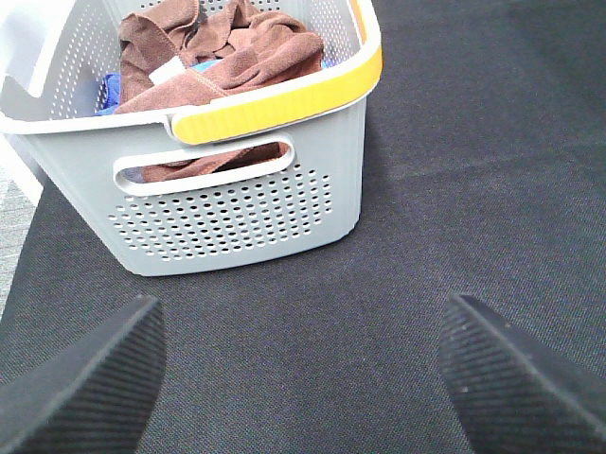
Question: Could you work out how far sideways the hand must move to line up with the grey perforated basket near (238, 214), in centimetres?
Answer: 4.6 cm to the left

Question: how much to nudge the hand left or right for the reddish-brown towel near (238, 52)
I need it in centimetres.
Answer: 5.5 cm to the left

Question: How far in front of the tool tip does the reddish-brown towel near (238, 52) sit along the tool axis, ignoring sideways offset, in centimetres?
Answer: 37.2 cm

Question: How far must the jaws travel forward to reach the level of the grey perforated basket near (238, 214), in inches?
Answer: 9.5 in

